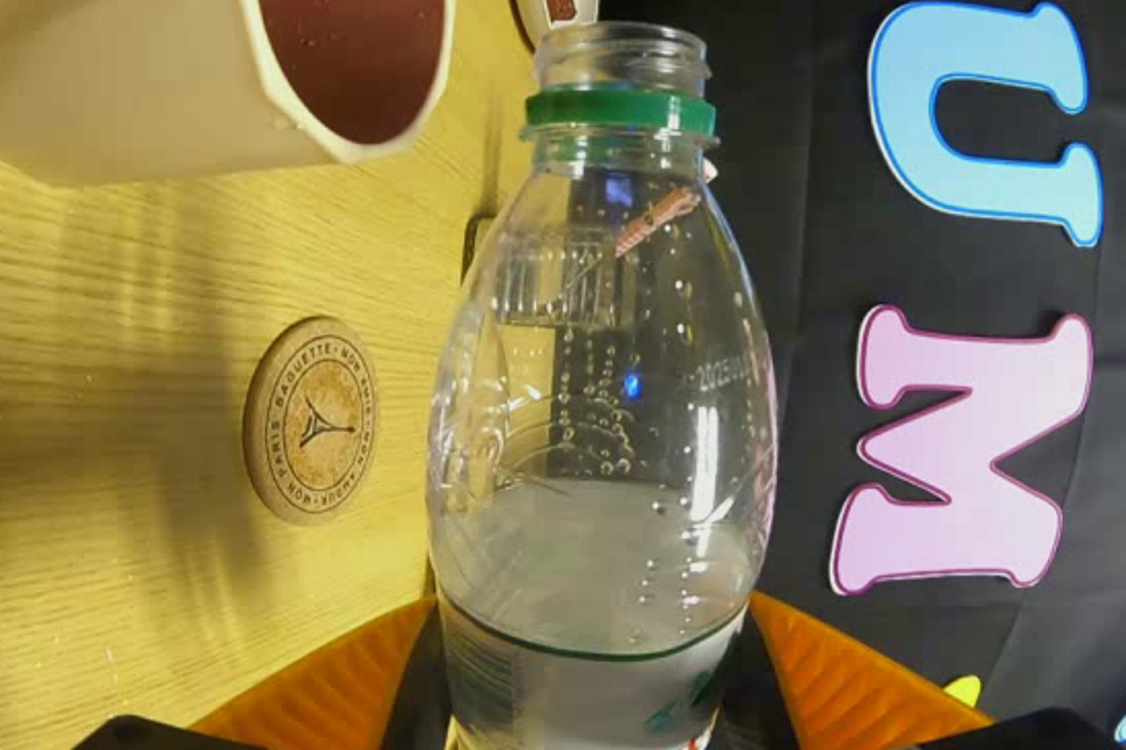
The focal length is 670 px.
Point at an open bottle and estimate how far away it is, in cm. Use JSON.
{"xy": [601, 438], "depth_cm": 9.4}
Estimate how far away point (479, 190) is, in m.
0.42
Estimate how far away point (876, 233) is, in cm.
64.8
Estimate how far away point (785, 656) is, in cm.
10.6
